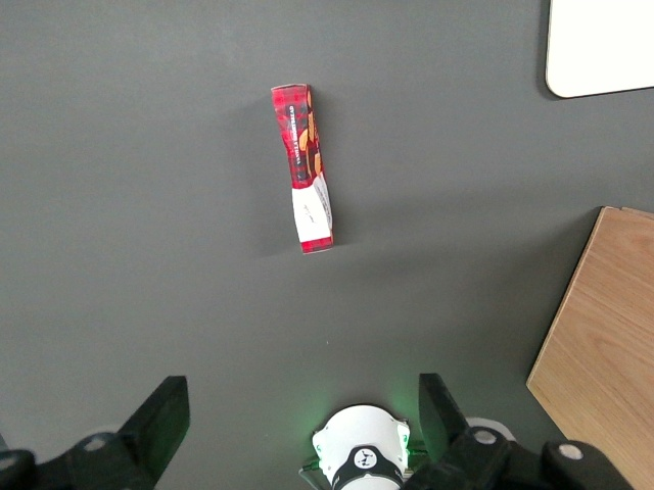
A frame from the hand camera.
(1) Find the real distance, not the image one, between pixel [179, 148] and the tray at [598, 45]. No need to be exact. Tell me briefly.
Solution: Straight-line distance, pixel [179, 148] to the tray at [598, 45]: 60 cm.
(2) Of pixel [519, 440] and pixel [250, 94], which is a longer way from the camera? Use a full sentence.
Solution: Checking pixel [519, 440] against pixel [250, 94], the farther from the camera turns out to be pixel [519, 440].
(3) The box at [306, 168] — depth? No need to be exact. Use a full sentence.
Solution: The camera sees the box at [306, 168] at a depth of 49 cm.
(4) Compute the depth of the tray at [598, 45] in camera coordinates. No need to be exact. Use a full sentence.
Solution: Judging by eye, the tray at [598, 45] is 54 cm from the camera.
